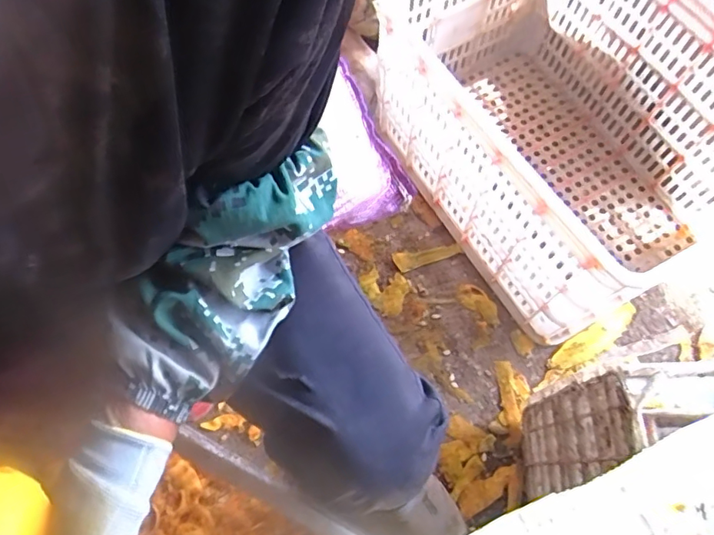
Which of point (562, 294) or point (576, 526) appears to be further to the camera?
point (562, 294)

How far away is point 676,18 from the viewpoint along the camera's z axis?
68.7cm

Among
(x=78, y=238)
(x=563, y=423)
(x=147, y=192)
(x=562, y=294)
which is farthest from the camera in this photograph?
(x=562, y=294)

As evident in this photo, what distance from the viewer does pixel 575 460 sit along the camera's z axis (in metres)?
0.56

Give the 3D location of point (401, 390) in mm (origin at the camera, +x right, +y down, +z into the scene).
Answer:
(28, 78, 335)

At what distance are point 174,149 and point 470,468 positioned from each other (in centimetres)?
64.1

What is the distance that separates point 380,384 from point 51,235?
0.20 metres

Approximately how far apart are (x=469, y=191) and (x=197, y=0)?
60.2 centimetres

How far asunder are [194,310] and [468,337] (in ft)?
1.71

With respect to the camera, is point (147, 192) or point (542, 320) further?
point (542, 320)

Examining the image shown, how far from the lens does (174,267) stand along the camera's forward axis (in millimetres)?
338

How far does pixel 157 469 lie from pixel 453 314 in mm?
523

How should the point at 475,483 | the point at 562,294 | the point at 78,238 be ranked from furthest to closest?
the point at 475,483, the point at 562,294, the point at 78,238

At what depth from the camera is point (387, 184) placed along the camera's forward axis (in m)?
0.59

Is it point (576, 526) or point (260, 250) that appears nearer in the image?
point (260, 250)

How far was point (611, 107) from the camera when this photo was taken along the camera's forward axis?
84.7 cm

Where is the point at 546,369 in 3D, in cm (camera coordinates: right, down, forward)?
(27.2, 14.7, 77.6)

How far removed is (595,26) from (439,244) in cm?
39.2

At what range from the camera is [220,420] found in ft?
2.43

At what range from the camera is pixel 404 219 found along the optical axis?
33.98 inches

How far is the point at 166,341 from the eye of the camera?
34.7 cm

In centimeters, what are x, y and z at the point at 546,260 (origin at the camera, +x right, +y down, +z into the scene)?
(22.6, -0.8, 64.6)

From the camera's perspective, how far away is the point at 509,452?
0.73 m
